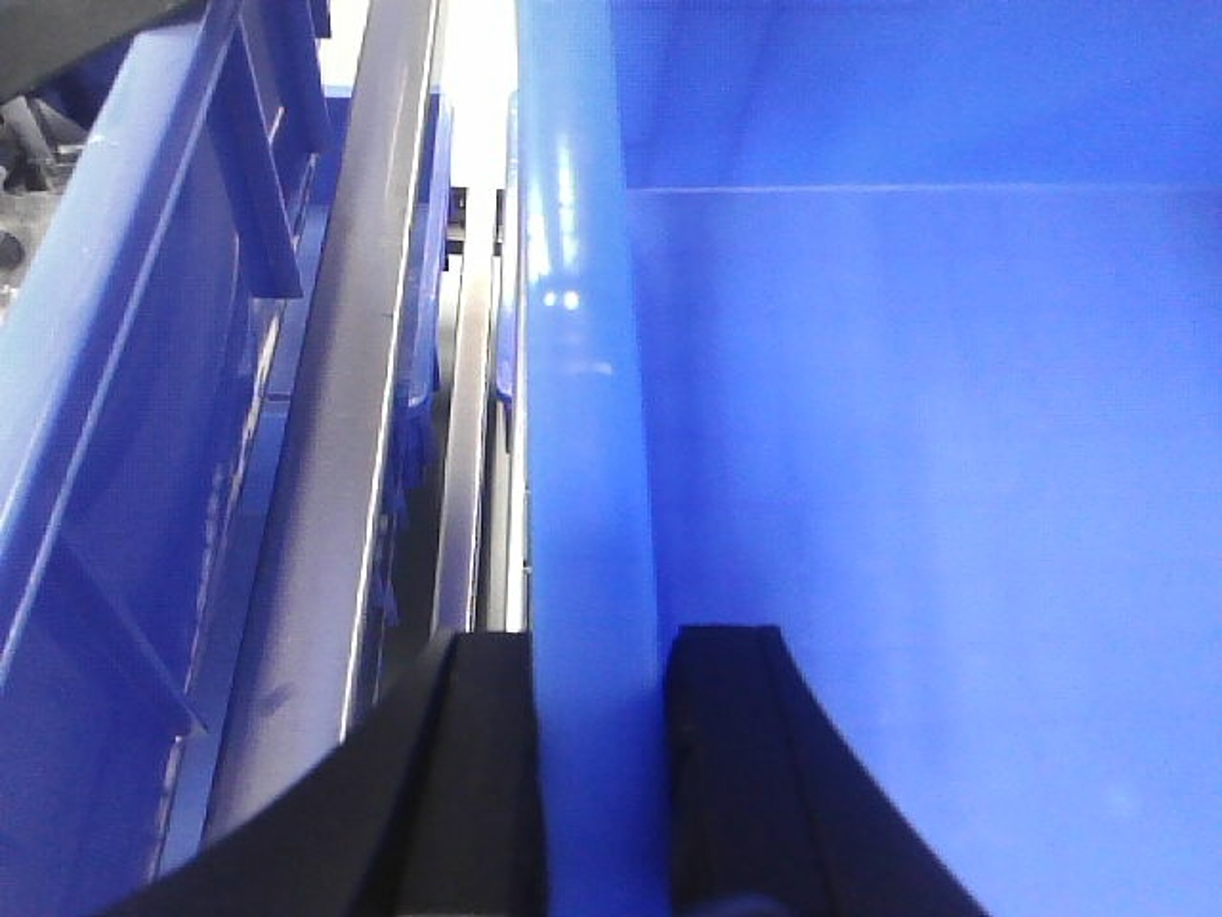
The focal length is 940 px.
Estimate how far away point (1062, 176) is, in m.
0.330
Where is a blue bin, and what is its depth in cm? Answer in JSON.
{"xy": [900, 497], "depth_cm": 28.9}
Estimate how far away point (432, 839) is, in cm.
7.6
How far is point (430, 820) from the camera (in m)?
0.078
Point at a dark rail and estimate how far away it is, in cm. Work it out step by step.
Pixel: (354, 400)
Edge pixels: (291, 413), (388, 433)
Size in the image = √((388 − 291)² + (433 − 413)²) = 99 px
Physical size ≈ 3.7 cm
Depth = focal length × physical size / size in the image = 940 × 3.7 / 99 = 35.1 cm
